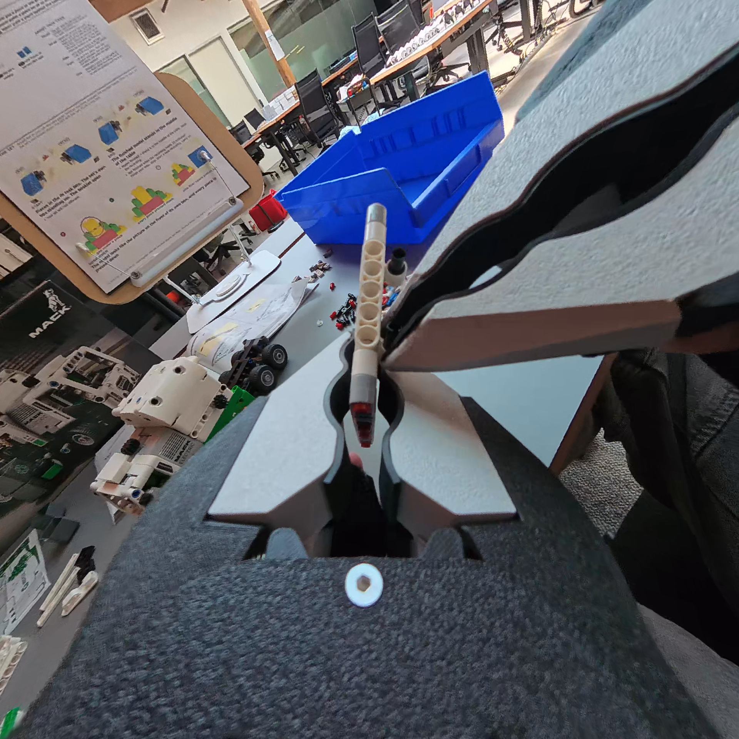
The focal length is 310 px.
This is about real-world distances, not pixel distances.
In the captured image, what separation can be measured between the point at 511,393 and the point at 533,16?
17.546ft

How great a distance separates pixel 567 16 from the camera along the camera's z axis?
11.189 ft

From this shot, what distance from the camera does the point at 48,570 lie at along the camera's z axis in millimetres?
340

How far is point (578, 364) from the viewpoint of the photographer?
0.675 ft

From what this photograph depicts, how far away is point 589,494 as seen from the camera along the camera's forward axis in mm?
761

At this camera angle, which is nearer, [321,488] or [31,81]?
[321,488]

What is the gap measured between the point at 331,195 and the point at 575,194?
16.30 inches

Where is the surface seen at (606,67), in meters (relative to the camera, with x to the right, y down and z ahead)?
(0.050, -0.064, 0.066)

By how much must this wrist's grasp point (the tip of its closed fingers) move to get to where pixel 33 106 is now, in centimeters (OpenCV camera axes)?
(-49.0, -37.0, 30.0)

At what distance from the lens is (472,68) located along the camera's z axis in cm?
303.4

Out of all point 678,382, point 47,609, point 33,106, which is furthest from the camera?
point 33,106

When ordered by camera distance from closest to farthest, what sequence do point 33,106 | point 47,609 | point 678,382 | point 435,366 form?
1. point 435,366
2. point 678,382
3. point 47,609
4. point 33,106

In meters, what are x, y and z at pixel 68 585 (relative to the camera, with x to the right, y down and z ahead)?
(-0.296, 0.212, 0.304)

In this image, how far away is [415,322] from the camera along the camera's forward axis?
8.2cm

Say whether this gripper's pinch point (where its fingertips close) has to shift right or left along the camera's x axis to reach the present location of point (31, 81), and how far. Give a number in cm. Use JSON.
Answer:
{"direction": "left", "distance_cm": 49.3}

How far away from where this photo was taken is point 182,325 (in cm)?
65.7

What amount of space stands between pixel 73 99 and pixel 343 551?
0.72 metres

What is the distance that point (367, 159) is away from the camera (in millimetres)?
593

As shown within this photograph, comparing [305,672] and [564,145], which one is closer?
[305,672]

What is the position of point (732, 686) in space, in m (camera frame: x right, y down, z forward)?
(0.232, 0.203, 0.199)

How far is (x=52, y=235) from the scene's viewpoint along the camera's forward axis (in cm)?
46.1

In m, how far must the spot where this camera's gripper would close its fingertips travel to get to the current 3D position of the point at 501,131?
0.43

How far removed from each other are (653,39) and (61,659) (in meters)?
0.47

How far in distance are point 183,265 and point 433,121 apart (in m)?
1.78

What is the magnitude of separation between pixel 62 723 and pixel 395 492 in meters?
0.06

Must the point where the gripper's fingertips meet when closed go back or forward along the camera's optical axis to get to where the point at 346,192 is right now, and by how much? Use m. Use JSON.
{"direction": "forward", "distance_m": 0.245}

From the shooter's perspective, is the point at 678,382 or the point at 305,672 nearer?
the point at 305,672
